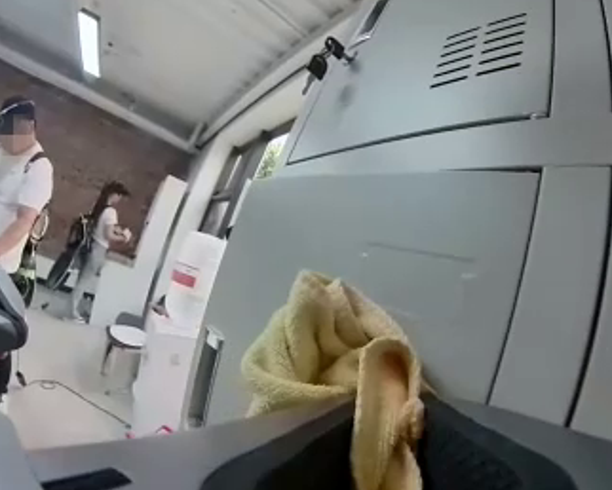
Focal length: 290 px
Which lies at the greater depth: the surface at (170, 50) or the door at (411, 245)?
the surface at (170, 50)
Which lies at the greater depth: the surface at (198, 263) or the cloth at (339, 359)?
the surface at (198, 263)
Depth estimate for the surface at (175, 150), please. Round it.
456 cm
